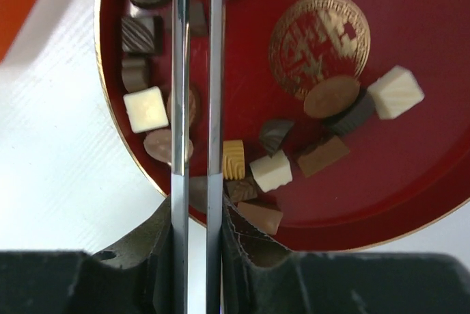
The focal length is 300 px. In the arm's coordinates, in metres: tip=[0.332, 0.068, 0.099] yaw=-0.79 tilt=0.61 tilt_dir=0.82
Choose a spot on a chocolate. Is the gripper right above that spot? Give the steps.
Chocolate: at (274, 130)
Where the gripper would land: (201, 158)
Gap right in the image ≈ 0.052 m
Gap up in the image ≈ 0.024 m
Image right, in the arm's axes = (cos(yaw), sin(yaw)) = (cos(-0.79), sin(-0.79)) = (0.704, -0.710)
Image up, in the arm's axes = (-sin(yaw), cos(yaw)) = (0.710, 0.704)
Move = gap right · image right + gap up · image up = 0.052 · (0.704, -0.710) + 0.024 · (0.710, 0.704) = (0.054, -0.020) m
Target = tip + move = (0.332, 0.068) + (0.054, -0.020) = (0.386, 0.048) m
Distance to move = √(0.054² + (-0.020)²) = 0.058 m
Lined up (within 0.02 m)? 0.058 ≥ 0.02, so no
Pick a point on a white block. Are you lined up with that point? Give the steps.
White block: at (144, 102)
Where the gripper would land: (201, 158)
Gap right in the image ≈ -0.039 m
Gap up in the image ≈ 0.043 m
Image right, in the arm's axes = (cos(yaw), sin(yaw)) = (cos(-0.79), sin(-0.79)) = (0.704, -0.710)
Image up, in the arm's axes = (-sin(yaw), cos(yaw)) = (0.710, 0.704)
Move = gap right · image right + gap up · image up = -0.039 · (0.704, -0.710) + 0.043 · (0.710, 0.704) = (0.003, 0.058) m
Target = tip + move = (0.332, 0.068) + (0.003, 0.058) = (0.335, 0.126) m
Distance to move = √(0.003² + 0.058²) = 0.058 m
Lined up (within 0.02 m)? 0.058 ≥ 0.02, so no
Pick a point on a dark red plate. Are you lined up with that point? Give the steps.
Dark red plate: at (413, 169)
Where the gripper would land: (201, 158)
Gap right in the image ≈ 0.168 m
Gap up in the image ≈ -0.010 m
Image right, in the arm's axes = (cos(yaw), sin(yaw)) = (cos(-0.79), sin(-0.79)) = (0.704, -0.710)
Image up, in the arm's axes = (-sin(yaw), cos(yaw)) = (0.710, 0.704)
Move = gap right · image right + gap up · image up = 0.168 · (0.704, -0.710) + (-0.010) · (0.710, 0.704) = (0.111, -0.126) m
Target = tip + move = (0.332, 0.068) + (0.111, -0.126) = (0.443, -0.058) m
Distance to move = √(0.111² + (-0.126)²) = 0.168 m
Lined up (within 0.02 m)? 0.168 ≥ 0.02, so no
